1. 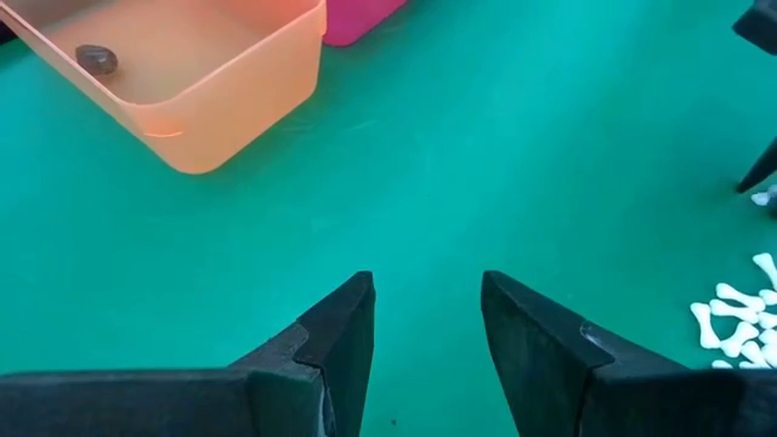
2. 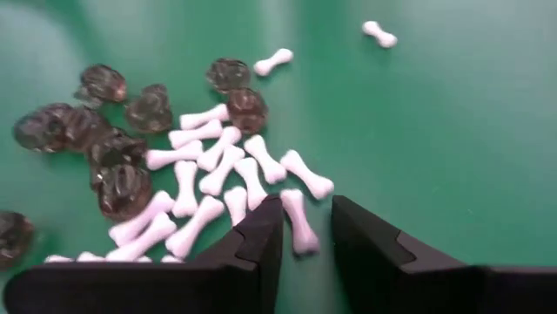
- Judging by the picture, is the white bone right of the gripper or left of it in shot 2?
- Left.
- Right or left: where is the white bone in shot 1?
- Right.
